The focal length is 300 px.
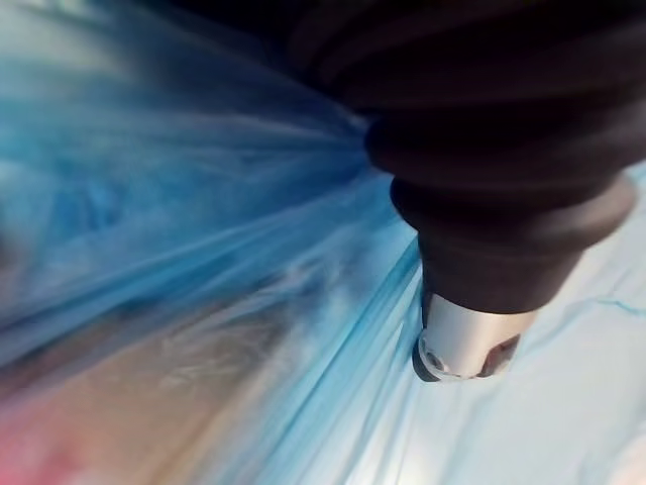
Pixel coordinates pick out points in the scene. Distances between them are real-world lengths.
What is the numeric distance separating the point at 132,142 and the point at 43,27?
0.045 metres

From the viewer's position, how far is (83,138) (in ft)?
0.366

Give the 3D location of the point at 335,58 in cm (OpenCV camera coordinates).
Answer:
(0.1, -5.5, 8.6)

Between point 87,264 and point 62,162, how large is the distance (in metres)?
0.037

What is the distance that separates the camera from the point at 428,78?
0.091 meters

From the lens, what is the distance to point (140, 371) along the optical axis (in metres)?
0.168

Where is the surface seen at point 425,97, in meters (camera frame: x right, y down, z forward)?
(0.029, -0.047, 0.094)

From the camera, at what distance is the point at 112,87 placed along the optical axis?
0.434 ft

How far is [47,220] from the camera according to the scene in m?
0.106

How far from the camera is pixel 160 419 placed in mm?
177

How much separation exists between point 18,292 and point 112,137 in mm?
65

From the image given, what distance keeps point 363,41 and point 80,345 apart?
149mm

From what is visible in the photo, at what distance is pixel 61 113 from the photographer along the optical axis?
108 mm

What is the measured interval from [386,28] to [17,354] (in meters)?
0.160

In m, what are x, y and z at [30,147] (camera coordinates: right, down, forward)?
(-0.101, -0.036, 0.103)

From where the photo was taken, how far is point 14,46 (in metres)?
0.101

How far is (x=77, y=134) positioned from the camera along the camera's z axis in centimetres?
11.0

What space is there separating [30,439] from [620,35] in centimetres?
28.0

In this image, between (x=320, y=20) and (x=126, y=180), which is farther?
(x=126, y=180)
